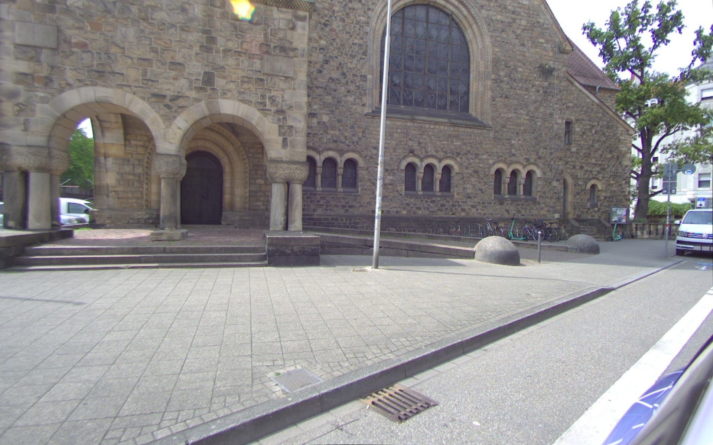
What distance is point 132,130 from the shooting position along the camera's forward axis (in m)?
13.7

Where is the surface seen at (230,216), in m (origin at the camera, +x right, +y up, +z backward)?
(-4.90, 0.05, -14.87)

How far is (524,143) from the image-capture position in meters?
20.3

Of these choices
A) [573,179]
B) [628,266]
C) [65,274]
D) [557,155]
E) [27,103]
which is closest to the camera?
[65,274]

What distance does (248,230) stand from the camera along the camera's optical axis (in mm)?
13221

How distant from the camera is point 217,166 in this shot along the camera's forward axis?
15.5 metres

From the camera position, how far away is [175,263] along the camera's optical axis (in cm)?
778

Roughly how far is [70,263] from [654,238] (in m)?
29.1

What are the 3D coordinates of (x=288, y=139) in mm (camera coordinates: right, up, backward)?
(-1701, 2035, -9955)

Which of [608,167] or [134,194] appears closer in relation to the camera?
[134,194]

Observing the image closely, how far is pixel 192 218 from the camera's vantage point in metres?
15.3

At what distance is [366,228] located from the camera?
630 inches

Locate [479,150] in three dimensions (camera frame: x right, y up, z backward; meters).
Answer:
(6.84, 3.51, -19.73)

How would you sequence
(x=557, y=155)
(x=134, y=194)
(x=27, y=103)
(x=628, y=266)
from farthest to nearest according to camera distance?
(x=557, y=155), (x=134, y=194), (x=628, y=266), (x=27, y=103)

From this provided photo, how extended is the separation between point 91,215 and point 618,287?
16174 mm

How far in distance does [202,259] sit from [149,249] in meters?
1.15

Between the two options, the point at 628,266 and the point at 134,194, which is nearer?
the point at 628,266

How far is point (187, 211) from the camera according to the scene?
15.2 metres

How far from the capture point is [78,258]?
749cm

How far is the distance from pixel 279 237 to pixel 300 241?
1.66 feet

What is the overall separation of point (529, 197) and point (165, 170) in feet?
60.7

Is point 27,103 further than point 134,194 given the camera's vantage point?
No

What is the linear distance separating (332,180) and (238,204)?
16.2ft
